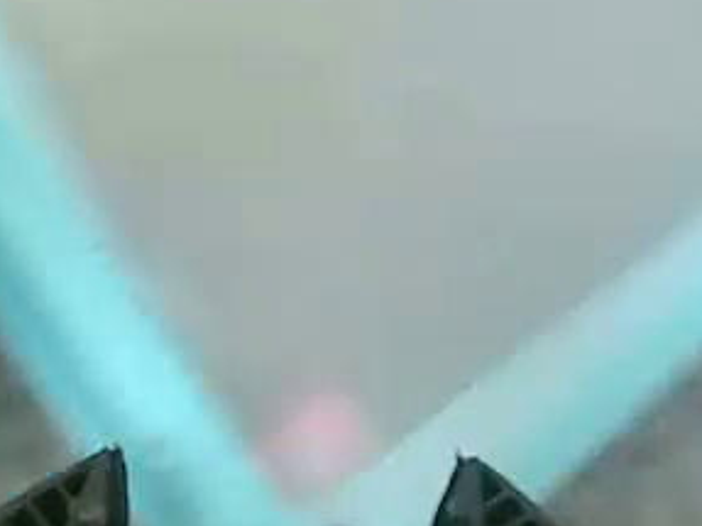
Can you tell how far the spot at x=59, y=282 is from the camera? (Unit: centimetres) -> Looks like 14.9 cm.
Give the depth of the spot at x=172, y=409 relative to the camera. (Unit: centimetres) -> Depth: 15.0 cm.
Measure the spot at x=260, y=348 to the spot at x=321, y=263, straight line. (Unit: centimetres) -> They're about 1.9 cm apart.
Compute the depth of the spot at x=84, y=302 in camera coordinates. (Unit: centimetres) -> 14.9 cm or so.
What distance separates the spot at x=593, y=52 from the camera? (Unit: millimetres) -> Roughly 218 mm.
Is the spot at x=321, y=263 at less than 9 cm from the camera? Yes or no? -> no
